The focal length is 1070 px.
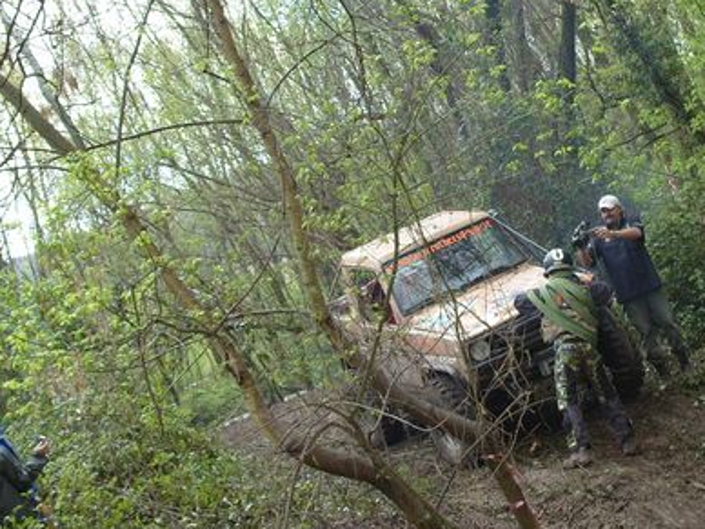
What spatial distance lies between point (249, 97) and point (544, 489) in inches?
139

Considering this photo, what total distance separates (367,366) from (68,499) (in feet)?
13.6

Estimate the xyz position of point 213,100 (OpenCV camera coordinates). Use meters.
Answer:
(-1.98, -2.37, 15.81)

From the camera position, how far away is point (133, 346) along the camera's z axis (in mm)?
5337

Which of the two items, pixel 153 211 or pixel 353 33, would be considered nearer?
pixel 353 33

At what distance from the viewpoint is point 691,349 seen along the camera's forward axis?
35.1ft

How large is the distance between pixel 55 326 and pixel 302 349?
297cm

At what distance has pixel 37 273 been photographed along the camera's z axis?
13.5 meters

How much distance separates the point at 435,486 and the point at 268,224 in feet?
16.4

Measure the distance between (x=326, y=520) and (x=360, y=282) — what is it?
169 inches

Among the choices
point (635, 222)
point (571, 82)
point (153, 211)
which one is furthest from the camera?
point (571, 82)

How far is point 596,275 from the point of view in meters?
9.40

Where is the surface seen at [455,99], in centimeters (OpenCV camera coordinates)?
(142, -228, 1469)

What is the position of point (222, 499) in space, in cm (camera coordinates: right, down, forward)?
(-87, 160, 743)

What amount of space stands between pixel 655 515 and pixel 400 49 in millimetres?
4510

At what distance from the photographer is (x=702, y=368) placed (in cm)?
982

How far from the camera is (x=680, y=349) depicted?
32.7 feet

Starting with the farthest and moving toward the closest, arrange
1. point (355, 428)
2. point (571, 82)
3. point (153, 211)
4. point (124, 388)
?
1. point (571, 82)
2. point (153, 211)
3. point (124, 388)
4. point (355, 428)

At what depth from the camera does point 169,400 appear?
719 centimetres

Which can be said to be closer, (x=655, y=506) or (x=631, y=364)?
(x=655, y=506)

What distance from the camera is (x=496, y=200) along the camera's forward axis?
45.8 ft

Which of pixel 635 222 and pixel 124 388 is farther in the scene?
pixel 635 222

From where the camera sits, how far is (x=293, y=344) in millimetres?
7981
